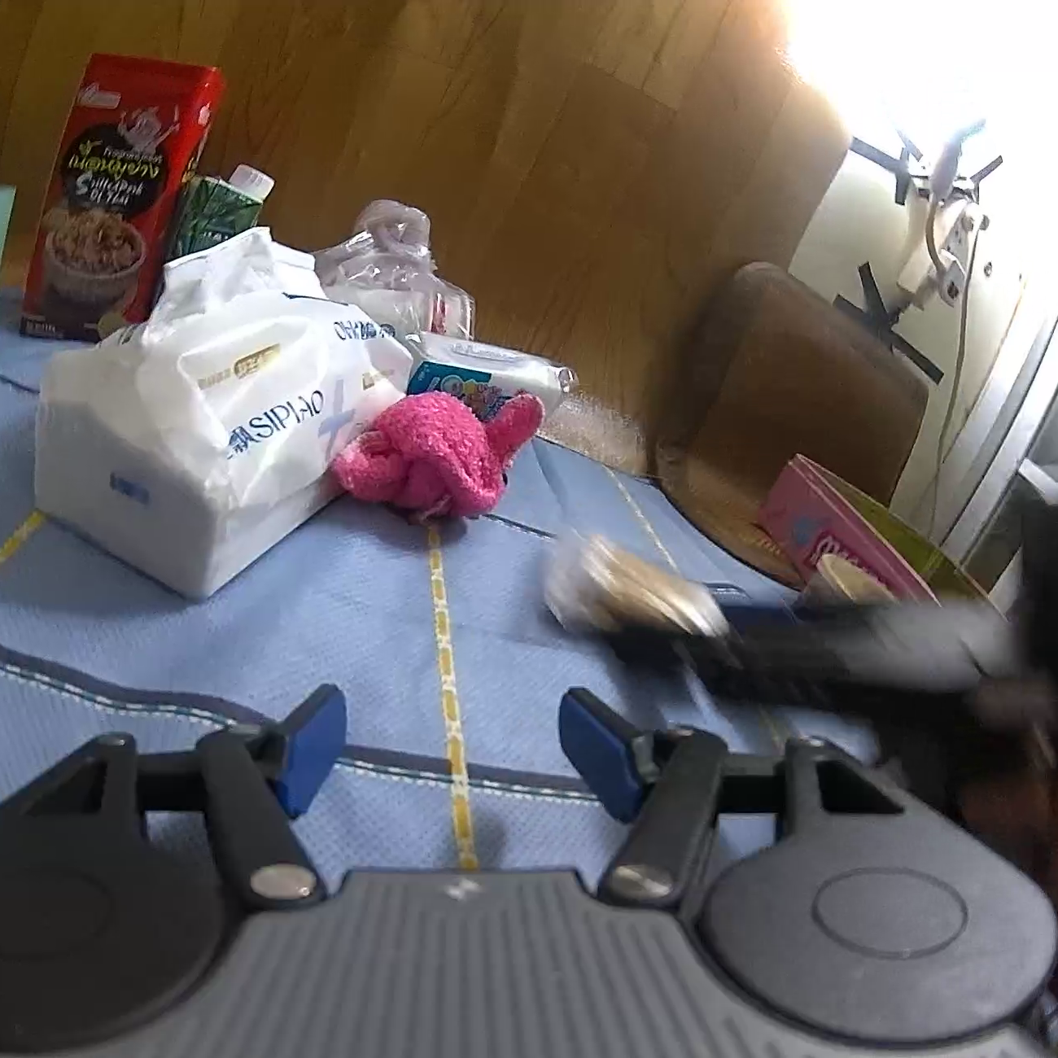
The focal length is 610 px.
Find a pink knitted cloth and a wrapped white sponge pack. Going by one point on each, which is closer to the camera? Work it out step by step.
Pink knitted cloth: at (438, 456), depth ≈ 23.5 cm
Wrapped white sponge pack: at (487, 378), depth ≈ 33.1 cm
Depths: 23.5 < 33.1
Closer to the camera: pink knitted cloth
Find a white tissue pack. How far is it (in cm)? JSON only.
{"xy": [202, 423], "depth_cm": 15.2}
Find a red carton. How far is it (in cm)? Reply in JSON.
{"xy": [121, 196], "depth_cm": 25.9}
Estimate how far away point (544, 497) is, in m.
0.343
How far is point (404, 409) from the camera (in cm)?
23.9
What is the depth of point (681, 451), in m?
0.503
